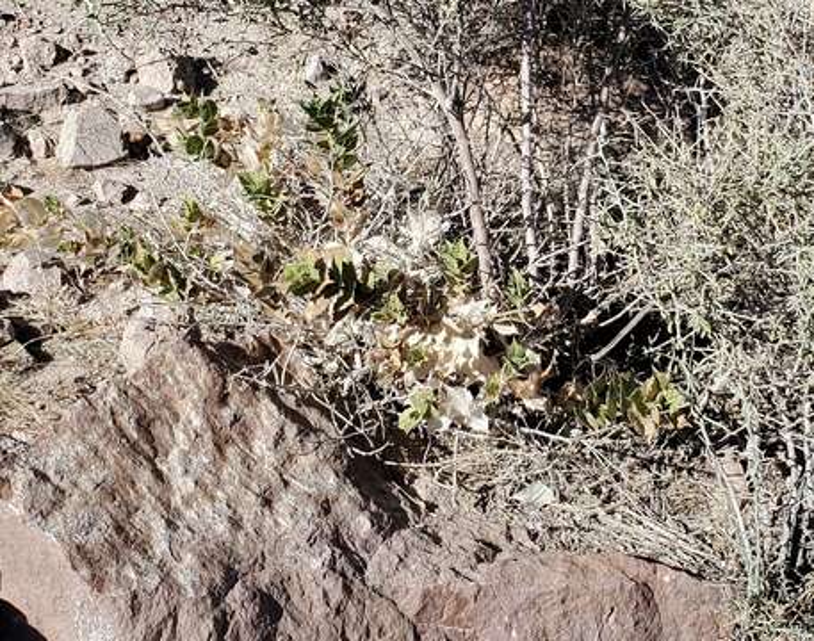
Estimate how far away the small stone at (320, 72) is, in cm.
455.3
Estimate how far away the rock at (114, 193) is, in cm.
414.5
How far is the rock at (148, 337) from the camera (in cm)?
326.8
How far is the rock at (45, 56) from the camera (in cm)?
479.3
